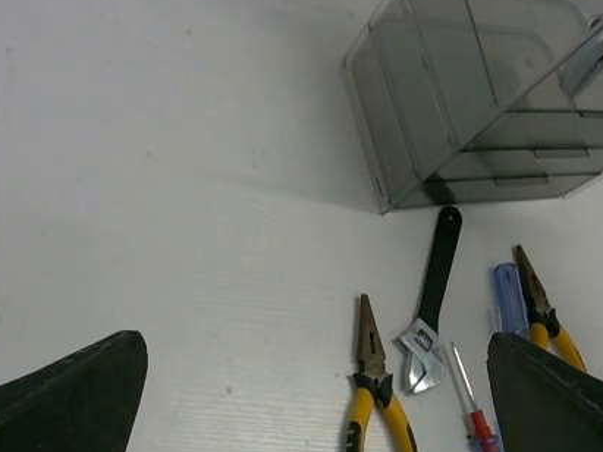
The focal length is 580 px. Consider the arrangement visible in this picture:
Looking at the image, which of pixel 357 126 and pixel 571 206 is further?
pixel 571 206

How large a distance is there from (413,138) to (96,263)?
256 millimetres

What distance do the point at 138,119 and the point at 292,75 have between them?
15.3 centimetres

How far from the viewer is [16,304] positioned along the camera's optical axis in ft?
1.21

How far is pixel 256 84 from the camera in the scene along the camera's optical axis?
51.9 centimetres

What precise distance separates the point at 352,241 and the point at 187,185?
0.470 feet

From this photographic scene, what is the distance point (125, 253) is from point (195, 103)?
0.15m

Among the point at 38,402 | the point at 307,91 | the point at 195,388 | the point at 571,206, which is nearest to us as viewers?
the point at 38,402

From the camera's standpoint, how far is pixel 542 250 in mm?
574

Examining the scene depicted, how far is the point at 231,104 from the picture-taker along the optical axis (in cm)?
50.0

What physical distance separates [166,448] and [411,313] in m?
0.23

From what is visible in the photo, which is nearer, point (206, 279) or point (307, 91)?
point (206, 279)

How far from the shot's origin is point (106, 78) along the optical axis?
0.47 metres

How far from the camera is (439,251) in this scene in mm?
514

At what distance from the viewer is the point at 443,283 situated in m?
0.50

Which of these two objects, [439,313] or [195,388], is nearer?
[195,388]

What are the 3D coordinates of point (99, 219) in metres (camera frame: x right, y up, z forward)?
(-0.142, 0.004, 0.414)

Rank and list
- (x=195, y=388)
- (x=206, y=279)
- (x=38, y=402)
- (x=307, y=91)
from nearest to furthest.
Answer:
(x=38, y=402)
(x=195, y=388)
(x=206, y=279)
(x=307, y=91)

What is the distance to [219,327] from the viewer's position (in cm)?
41.2

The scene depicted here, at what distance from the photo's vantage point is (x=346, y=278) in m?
0.47

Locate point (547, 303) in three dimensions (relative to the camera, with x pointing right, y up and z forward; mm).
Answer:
(237, -74, 533)

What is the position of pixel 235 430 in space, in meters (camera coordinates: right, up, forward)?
(-0.045, -0.140, 0.385)
